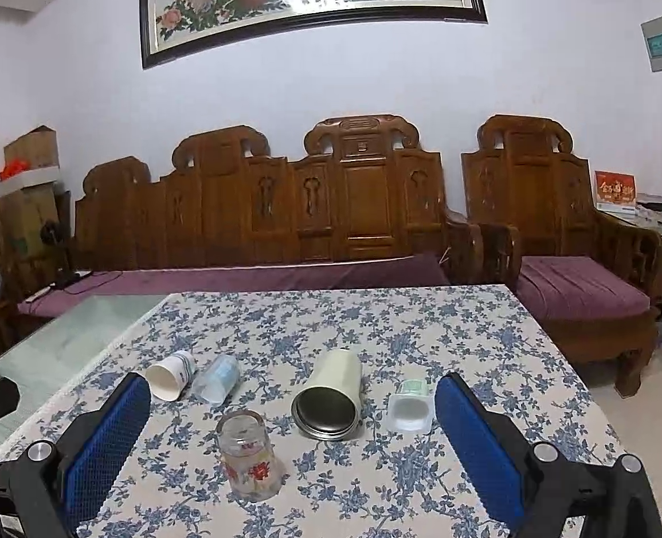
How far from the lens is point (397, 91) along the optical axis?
147.0 cm

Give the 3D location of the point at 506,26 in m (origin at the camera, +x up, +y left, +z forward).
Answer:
(1.192, -0.907, 1.278)

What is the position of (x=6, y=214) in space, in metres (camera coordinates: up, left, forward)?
(0.349, 1.902, 1.413)

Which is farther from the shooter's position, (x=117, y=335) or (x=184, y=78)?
(x=184, y=78)

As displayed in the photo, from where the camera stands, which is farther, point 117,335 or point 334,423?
point 117,335

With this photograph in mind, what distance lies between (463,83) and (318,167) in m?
0.815

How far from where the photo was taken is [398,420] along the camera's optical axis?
17.66 inches

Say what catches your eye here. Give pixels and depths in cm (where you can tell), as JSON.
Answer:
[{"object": "white paper cup", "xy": [170, 374], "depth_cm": 52.0}, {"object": "clear plastic cup", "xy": [216, 379]}]

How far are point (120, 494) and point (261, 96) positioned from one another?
1.670 metres

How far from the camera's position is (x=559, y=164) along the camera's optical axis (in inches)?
54.88

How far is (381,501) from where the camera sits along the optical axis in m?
0.342

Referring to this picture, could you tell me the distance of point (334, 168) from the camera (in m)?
1.571

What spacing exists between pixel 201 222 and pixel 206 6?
3.940 feet

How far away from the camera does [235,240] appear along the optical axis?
1.660 m

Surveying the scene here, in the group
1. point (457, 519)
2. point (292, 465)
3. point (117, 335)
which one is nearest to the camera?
point (457, 519)

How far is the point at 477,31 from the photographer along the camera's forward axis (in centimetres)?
131.5

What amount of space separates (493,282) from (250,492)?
3.418ft

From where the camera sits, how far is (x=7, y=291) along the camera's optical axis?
134.8cm
